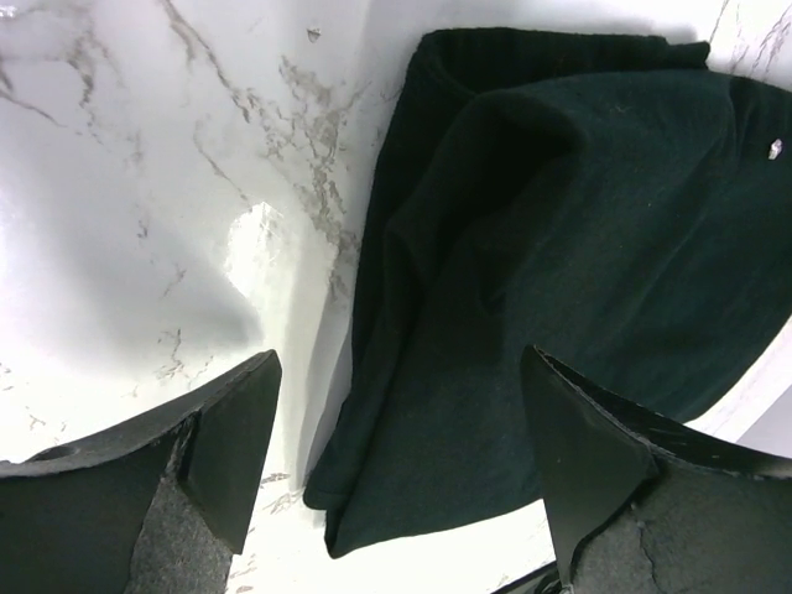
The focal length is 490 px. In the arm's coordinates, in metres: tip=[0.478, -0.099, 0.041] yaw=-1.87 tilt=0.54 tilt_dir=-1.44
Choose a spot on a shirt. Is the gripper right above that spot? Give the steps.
Shirt: at (558, 224)
Spot straight below the gripper: (377, 332)
Gap right in the picture: about 0.046 m
Gap up in the picture: about 0.039 m
Picture right, in the arm's axes = (cos(yaw), sin(yaw)) = (cos(-1.87), sin(-1.87)) = (-0.295, -0.956)
Picture up, in the arm's axes = (-sin(yaw), cos(yaw)) = (0.956, -0.295)
Move = gap right * picture right + gap up * picture up = 0.046 * (-0.295, -0.956) + 0.039 * (0.956, -0.295) = (0.024, -0.055) m
Goal = tip + move = (0.478, -0.099) + (0.024, -0.055) = (0.502, -0.154) m
Distance to move = sqrt(0.024^2 + (-0.055)^2) = 0.060 m
Lined up (within 0.02 m)? 0.060 >= 0.02, so no
